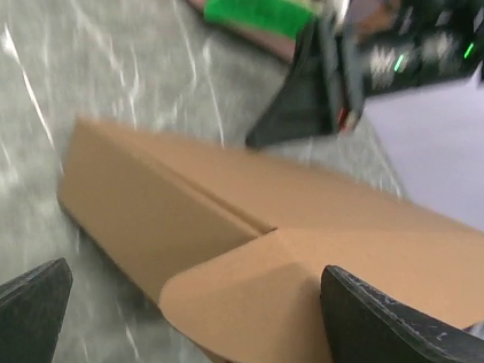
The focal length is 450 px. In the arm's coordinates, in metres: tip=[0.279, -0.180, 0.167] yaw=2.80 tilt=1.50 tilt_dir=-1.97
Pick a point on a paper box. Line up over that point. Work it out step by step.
Paper box: at (226, 234)
Spot straight below the gripper: (177, 282)
Error right in the picture ≈ 0.023 m
Error up in the picture ≈ 0.030 m
Picture right, in the arm's axes = (cos(yaw), sin(yaw)) = (cos(2.80), sin(2.80)) = (-0.942, 0.335)
Picture up, in the arm's axes = (-sin(yaw), cos(yaw)) = (-0.335, -0.942)
Move = error right * picture right + error up * picture up = 0.023 * (-0.942, 0.335) + 0.030 * (-0.335, -0.942) = (-0.032, -0.021) m
Goal = tip + move = (0.279, -0.180) + (-0.032, -0.021) = (0.247, -0.201) m
Distance to move = sqrt((-0.032)^2 + (-0.021)^2) = 0.038 m
Lined up before moving (within 0.02 m)? 0.038 >= 0.02, so no
